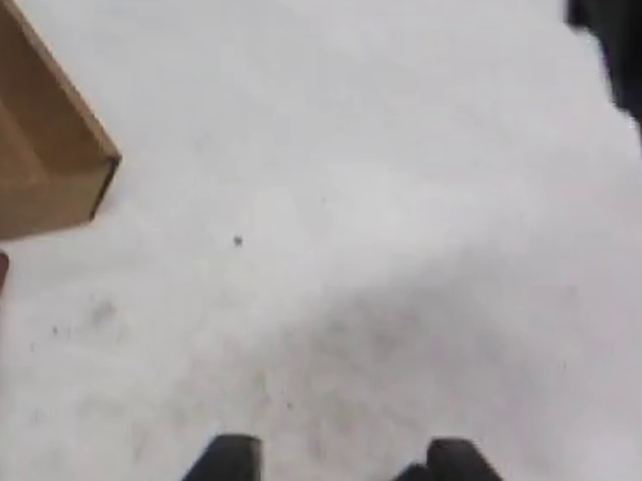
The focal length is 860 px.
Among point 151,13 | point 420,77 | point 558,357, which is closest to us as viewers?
point 558,357

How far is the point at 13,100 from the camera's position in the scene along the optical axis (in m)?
0.406

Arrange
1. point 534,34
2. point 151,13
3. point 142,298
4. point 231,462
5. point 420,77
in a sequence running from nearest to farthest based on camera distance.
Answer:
point 231,462 → point 142,298 → point 151,13 → point 420,77 → point 534,34

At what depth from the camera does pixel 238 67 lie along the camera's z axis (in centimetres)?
51.1

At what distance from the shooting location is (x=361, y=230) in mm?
449

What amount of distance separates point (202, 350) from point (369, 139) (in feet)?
0.688

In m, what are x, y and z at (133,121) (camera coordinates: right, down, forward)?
(-0.094, -0.059, 0.437)

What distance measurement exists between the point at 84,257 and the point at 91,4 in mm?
195

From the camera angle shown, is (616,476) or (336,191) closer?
(616,476)

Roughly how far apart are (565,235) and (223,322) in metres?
0.254

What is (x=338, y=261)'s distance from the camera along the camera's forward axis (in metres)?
0.424

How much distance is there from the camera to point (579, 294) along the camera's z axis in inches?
19.26

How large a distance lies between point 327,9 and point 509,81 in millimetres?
148

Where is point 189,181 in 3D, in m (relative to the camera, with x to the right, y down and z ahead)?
(-0.064, -0.029, 0.422)

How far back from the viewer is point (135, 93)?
453mm

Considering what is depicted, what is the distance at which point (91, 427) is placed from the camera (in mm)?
306

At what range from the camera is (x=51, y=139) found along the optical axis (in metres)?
0.391

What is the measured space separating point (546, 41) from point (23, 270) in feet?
1.732

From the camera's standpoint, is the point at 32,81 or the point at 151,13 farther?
the point at 151,13

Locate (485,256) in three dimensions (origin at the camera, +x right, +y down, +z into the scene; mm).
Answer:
(91, 9, 478)

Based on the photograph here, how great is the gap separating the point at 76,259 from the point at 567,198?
1.092 feet

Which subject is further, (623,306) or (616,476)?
(623,306)

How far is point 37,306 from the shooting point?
334 millimetres
